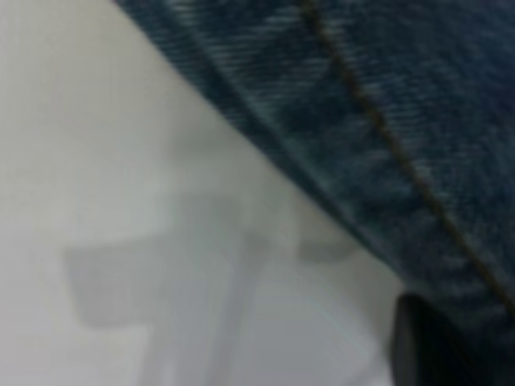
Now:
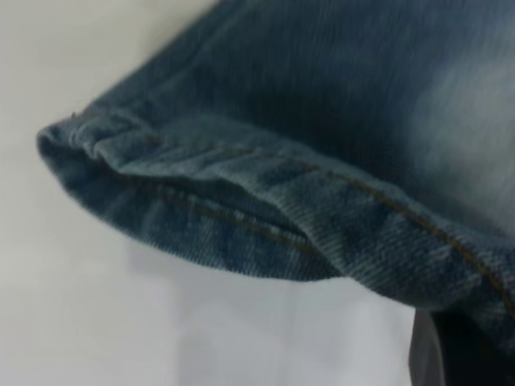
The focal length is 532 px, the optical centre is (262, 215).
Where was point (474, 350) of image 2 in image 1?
on the gripper
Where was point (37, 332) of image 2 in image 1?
out of view
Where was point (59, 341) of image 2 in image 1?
out of view
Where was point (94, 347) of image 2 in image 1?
out of view
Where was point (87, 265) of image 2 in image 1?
out of view
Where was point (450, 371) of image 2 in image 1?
on the gripper
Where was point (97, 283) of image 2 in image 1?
out of view
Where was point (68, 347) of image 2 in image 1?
out of view
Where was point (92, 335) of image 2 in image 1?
out of view
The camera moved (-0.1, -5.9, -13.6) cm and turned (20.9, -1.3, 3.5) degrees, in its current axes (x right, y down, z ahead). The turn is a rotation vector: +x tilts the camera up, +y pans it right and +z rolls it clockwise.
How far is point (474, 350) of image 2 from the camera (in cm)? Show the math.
Same point in image 1: it moves with the camera, so can't triangulate
Depth ≈ 10.0 cm
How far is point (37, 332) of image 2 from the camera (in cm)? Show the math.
Same point in image 1: out of view, so can't triangulate
Depth ≈ 27.8 cm
